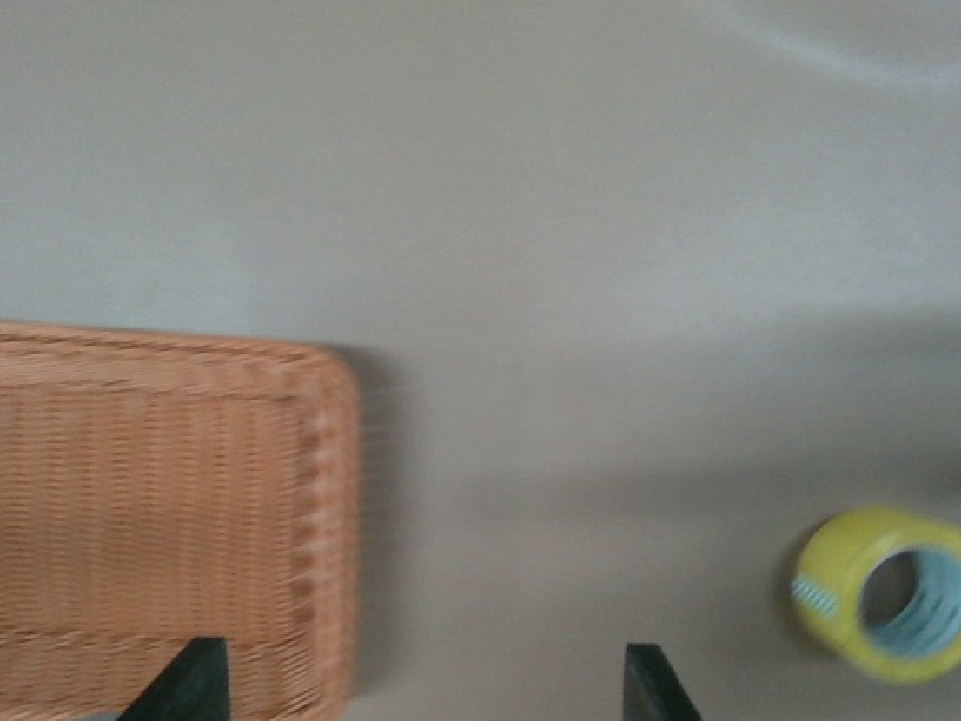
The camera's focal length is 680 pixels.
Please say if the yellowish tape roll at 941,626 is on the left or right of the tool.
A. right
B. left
A.
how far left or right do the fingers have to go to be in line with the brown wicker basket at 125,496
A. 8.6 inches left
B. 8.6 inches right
A.
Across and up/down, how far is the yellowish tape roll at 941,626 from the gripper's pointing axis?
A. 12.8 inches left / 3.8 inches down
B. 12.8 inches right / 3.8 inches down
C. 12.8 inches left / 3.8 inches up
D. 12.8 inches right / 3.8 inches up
B.
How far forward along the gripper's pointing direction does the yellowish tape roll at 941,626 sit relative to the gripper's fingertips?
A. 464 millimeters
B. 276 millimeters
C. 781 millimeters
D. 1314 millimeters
B.
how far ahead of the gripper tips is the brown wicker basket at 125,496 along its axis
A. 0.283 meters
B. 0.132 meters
A.
